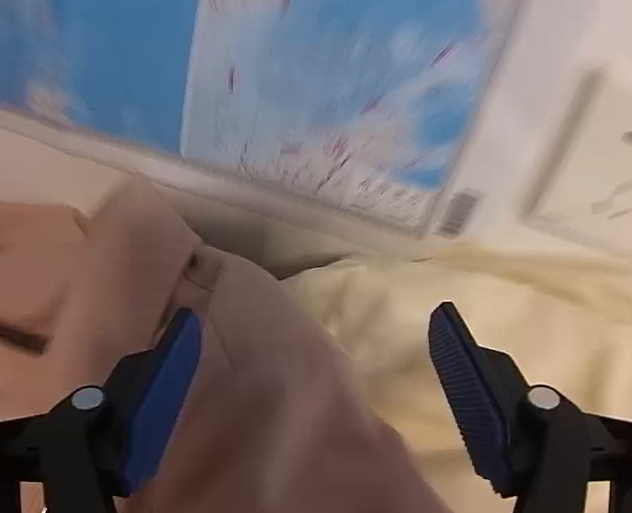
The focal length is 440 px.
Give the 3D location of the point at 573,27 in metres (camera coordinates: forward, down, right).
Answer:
(0.153, -0.101, 0.119)

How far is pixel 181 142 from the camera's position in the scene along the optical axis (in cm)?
22.5

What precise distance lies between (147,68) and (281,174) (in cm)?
9.2

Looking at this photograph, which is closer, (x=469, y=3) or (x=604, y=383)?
(x=469, y=3)

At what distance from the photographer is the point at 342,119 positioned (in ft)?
0.671

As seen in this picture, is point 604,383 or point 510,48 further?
point 604,383

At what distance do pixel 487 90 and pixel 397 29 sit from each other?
0.051 metres

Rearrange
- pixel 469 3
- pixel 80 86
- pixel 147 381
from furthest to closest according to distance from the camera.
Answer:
pixel 80 86
pixel 469 3
pixel 147 381

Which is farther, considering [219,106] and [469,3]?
[219,106]

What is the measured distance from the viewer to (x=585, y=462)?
60mm

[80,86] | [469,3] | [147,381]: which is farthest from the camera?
[80,86]

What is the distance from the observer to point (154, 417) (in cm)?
8.4

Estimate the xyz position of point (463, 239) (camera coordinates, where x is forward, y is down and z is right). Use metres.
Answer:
(0.237, -0.008, 0.083)

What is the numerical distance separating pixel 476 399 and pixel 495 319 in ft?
0.509

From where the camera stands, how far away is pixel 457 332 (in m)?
0.103

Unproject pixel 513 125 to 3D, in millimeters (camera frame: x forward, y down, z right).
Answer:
(190, -62, 97)

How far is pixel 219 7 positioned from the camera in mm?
173

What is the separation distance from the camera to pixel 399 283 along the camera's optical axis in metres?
0.225

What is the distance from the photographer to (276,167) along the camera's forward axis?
0.228 meters

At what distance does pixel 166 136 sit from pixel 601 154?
0.781 ft

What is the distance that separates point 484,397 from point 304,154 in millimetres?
166

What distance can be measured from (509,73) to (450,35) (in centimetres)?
3.3

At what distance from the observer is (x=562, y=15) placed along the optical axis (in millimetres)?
151
